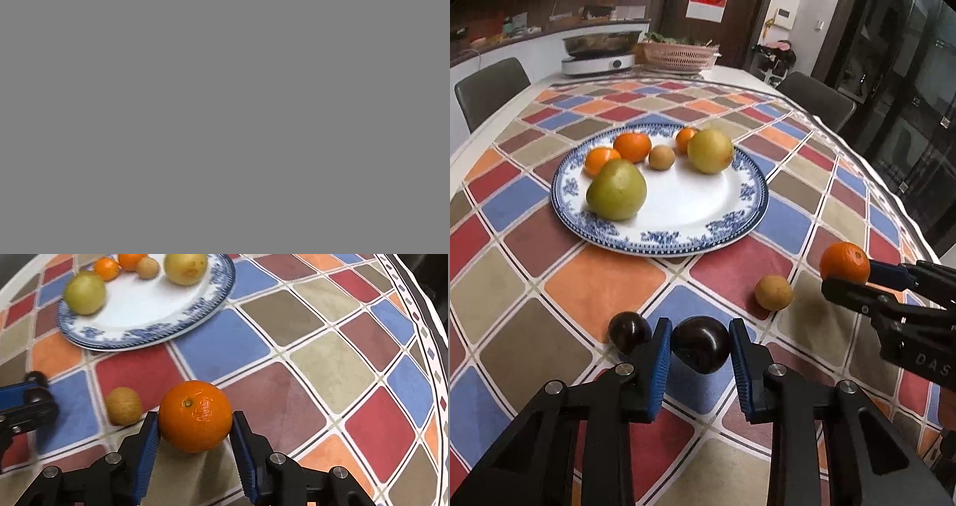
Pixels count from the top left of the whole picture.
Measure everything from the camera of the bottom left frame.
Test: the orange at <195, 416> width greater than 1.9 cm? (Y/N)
Y.
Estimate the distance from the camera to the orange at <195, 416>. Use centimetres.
9.9 cm.
